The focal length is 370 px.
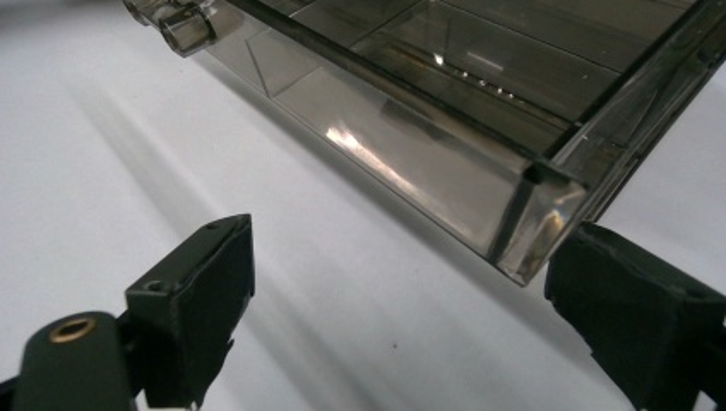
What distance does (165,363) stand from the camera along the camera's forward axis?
6.3cm

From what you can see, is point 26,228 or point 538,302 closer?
point 538,302

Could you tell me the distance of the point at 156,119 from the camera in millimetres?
205

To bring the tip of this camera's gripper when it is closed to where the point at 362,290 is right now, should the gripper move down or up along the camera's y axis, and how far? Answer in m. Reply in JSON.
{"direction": "down", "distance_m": 0.025}

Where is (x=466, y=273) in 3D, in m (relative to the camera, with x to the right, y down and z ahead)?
(0.039, 0.025, 0.138)

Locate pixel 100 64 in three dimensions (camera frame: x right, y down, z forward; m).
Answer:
(-0.173, -0.093, 0.244)

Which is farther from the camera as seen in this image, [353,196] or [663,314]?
[353,196]

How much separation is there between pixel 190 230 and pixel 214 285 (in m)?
0.097

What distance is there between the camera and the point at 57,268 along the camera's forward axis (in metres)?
0.155

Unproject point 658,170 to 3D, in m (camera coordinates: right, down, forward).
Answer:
(0.131, -0.015, 0.163)

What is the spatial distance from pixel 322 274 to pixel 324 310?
0.014 meters

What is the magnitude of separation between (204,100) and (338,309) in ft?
0.487

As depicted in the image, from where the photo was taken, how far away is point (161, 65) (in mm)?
235

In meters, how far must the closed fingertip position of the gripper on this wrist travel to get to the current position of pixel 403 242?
0.037

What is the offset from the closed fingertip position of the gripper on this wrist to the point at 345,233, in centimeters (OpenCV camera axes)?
(-1.6, 0.5, 4.0)

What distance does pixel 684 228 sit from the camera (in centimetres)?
14.6

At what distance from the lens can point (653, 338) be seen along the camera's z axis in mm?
65

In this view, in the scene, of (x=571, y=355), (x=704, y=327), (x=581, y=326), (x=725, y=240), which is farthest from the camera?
(x=725, y=240)

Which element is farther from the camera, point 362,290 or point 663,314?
point 362,290

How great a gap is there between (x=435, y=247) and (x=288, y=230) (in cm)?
6.1

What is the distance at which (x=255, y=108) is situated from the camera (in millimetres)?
203

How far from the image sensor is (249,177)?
17.5 centimetres

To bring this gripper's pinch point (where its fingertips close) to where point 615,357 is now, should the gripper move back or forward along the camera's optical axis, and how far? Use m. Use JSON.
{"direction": "back", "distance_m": 0.039}

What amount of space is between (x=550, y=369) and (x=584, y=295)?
0.163 ft

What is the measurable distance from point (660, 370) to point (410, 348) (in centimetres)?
7.3

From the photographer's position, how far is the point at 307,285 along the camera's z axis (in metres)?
0.141

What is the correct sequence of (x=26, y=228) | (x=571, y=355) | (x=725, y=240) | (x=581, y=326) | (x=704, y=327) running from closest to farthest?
(x=704, y=327) → (x=581, y=326) → (x=571, y=355) → (x=725, y=240) → (x=26, y=228)
